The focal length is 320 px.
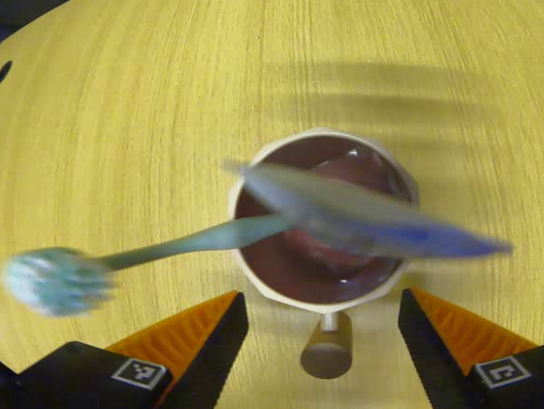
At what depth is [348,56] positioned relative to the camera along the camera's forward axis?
27.8 cm

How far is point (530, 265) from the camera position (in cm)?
21.1

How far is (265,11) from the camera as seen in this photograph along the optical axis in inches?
11.84

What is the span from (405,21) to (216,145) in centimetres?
26.1

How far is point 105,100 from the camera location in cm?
33.9

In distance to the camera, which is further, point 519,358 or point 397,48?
point 397,48

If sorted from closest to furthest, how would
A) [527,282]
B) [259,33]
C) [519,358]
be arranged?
1. [519,358]
2. [527,282]
3. [259,33]

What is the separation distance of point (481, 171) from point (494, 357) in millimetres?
224

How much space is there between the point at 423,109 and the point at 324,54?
0.399 feet

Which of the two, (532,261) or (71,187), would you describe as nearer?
(532,261)

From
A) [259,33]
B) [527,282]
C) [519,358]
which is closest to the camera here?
[519,358]

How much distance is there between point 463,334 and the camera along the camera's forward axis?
0.09 metres

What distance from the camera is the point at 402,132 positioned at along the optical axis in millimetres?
259

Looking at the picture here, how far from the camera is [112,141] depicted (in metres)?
0.33

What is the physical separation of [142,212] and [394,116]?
27.7 centimetres

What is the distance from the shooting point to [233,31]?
307 millimetres

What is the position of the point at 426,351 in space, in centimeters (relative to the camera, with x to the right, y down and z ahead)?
(5.7, 6.9, 10.0)

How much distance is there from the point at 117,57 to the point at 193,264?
320 millimetres

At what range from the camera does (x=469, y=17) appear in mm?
248

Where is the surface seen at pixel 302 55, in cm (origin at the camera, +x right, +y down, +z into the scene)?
(2.6, -17.5, 29.0)

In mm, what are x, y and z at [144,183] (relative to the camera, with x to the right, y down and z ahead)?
(-138, -22, 311)

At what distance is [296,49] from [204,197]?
0.20m
